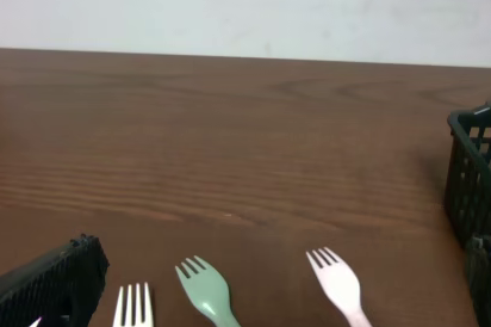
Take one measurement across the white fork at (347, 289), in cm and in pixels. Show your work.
Physical size ≈ 2.4 cm
Opposite edges: (329, 299), (359, 284)
Size in pixels = √((359 − 329)² + (299 − 284)²) = 34 px
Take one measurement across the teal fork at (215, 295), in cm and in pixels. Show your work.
Physical size ≈ 2.3 cm
Opposite edges: (195, 307), (227, 289)
Size in pixels = √((227 − 195)² + (307 − 289)²) = 37 px
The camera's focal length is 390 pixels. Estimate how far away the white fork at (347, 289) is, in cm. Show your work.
Distance from the camera = focal length × physical size ÷ size in pixels = 390 × 2.4 ÷ 34 = 27.5 cm
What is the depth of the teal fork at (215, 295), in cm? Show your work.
Distance from the camera = focal length × physical size ÷ size in pixels = 390 × 2.3 ÷ 37 = 24.2 cm
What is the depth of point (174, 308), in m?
0.258
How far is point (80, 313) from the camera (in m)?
0.086
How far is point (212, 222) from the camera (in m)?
0.324
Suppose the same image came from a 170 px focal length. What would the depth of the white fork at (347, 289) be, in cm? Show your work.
Distance from the camera = focal length × physical size ÷ size in pixels = 170 × 2.4 ÷ 34 = 12.0 cm
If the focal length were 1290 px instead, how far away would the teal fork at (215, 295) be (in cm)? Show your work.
Distance from the camera = focal length × physical size ÷ size in pixels = 1290 × 2.3 ÷ 37 = 80.2 cm
